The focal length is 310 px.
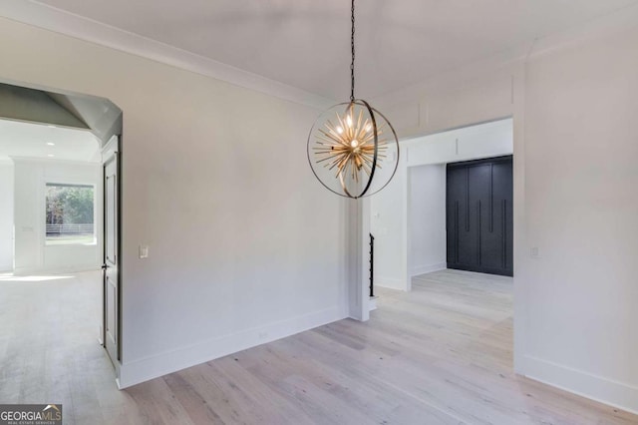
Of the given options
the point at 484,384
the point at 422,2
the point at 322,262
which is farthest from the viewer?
the point at 322,262

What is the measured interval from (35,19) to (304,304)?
12.4 feet

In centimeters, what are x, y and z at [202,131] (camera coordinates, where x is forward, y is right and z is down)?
(324, -121, -85)

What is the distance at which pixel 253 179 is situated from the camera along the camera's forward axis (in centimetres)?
365

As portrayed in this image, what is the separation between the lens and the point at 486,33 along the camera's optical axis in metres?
2.72

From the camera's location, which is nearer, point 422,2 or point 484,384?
point 422,2

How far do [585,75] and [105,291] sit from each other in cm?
523

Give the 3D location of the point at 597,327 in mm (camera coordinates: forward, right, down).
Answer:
(2590, 2317, 957)

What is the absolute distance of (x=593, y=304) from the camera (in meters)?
2.61

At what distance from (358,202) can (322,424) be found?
9.64 ft

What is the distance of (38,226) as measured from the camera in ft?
27.0

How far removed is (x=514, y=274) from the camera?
3072 millimetres

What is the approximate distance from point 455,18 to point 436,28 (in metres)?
0.17

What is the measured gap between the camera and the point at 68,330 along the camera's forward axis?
4207mm

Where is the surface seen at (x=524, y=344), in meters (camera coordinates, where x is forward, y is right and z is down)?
(2.98, 1.97, 1.26)

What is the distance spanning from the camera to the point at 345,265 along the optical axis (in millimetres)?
4664

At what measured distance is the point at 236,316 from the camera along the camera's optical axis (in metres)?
3.52

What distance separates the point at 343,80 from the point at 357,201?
1696mm

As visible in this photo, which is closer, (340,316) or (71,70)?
(71,70)

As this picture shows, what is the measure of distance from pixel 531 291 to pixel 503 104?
6.05 feet

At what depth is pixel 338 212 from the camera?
4.58 meters

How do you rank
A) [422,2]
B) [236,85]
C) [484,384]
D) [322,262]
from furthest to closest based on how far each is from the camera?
[322,262] > [236,85] > [484,384] > [422,2]

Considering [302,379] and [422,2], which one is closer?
[422,2]
